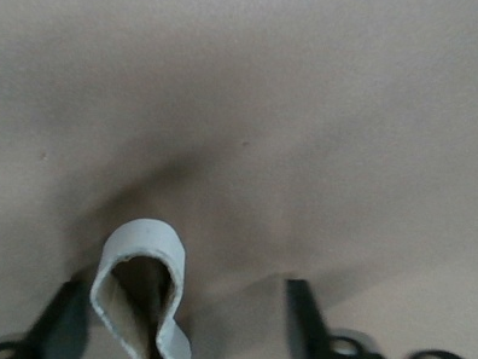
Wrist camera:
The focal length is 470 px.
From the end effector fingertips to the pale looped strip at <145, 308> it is 0.02 m.
